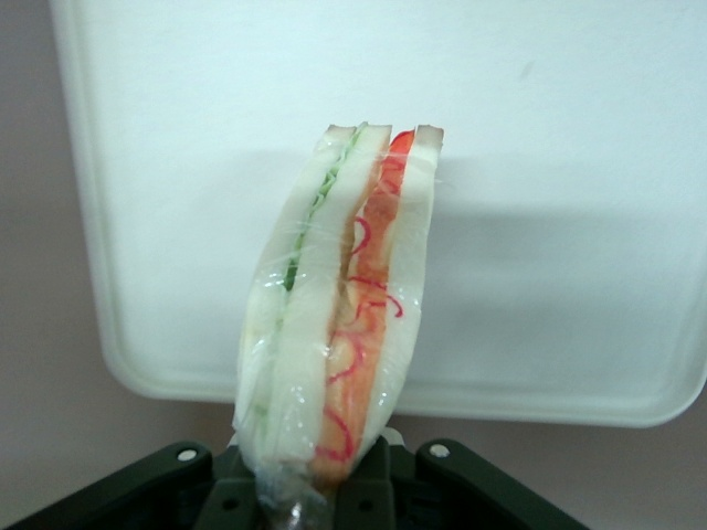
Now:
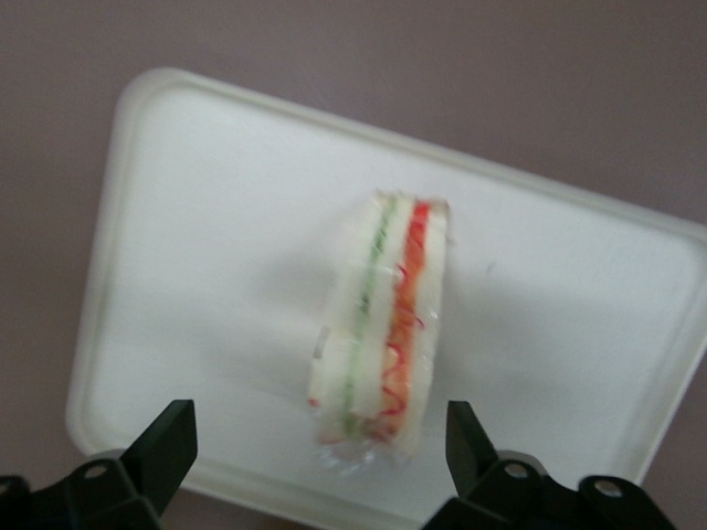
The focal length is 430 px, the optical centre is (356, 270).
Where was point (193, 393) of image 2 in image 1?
[230, 302]
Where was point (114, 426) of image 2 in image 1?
[161, 357]
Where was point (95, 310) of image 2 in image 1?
[101, 239]
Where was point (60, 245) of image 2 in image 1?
[40, 175]
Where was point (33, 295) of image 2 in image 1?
[32, 239]
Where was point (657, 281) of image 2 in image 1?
out of view
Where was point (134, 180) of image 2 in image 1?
[95, 73]
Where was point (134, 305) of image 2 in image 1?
[139, 221]
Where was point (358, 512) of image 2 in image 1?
[435, 387]
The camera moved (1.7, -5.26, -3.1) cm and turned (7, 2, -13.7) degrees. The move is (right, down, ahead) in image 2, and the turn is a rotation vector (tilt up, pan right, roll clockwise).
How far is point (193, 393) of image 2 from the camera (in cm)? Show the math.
Match in image 1: (230, 302)
Lens distortion: small
With the camera's turn undone = (230, 302) rotated by (-7, -2, 13.7) degrees = (202, 322)
Parallax in y = 322 - 393 = -71 px
Pixels from centre = 322 - 270 = 52 px
Depth = (focal length * move down - pixels from centre * move ahead) / parallax = (430 * (-5.26) - 52 * (-3.1)) / (-71) = (-2261.8 - (-161.2)) / (-71) = -2100.6 / (-71) = 29.6 cm
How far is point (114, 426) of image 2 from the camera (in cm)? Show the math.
Match in image 1: (161, 357)
Lens distortion: small
With the camera's turn undone = (161, 357) rotated by (-7, -2, 13.7) degrees = (115, 361)
Parallax in y = 361 - 426 = -65 px
Pixels from centre = 361 - 270 = 91 px
Depth = (focal length * move down - pixels from centre * move ahead) / parallax = (430 * (-5.26) - 91 * (-3.1)) / (-65) = (-2261.8 - (-282.1)) / (-65) = -1979.7 / (-65) = 30.5 cm
